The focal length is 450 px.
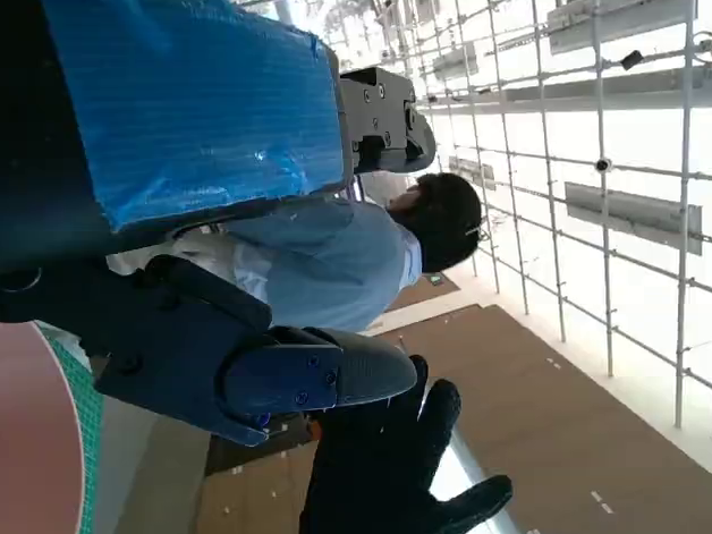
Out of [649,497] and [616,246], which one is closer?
[649,497]

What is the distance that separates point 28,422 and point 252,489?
2498mm

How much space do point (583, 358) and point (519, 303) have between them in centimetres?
97.5

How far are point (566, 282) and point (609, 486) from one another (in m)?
1.931

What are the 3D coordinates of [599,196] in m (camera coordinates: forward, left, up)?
(3.126, -1.711, 0.495)

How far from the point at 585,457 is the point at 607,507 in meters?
0.299

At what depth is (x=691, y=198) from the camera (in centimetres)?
250.2

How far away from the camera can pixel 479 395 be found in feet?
9.678

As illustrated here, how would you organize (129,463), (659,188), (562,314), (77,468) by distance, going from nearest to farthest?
(77,468) → (129,463) → (659,188) → (562,314)

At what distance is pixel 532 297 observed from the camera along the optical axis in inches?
164.40

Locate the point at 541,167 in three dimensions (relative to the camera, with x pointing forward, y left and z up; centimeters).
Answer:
(361.5, -150.5, 81.0)

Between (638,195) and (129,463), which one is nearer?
(129,463)

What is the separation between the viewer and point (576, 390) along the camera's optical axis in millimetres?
2824

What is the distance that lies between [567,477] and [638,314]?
145.1 centimetres

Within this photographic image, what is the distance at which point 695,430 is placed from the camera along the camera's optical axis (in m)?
2.515

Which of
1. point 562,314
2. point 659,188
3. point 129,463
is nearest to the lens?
point 129,463

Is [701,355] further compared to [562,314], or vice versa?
[562,314]

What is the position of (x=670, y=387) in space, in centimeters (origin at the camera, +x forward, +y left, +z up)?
(284.5, -202.6, -77.4)

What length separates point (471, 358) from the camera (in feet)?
10.923

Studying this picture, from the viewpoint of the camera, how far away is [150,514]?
195.4 cm

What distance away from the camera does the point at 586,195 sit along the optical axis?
3234 mm

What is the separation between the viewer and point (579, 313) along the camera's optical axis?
3654mm

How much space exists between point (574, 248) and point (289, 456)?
2670mm
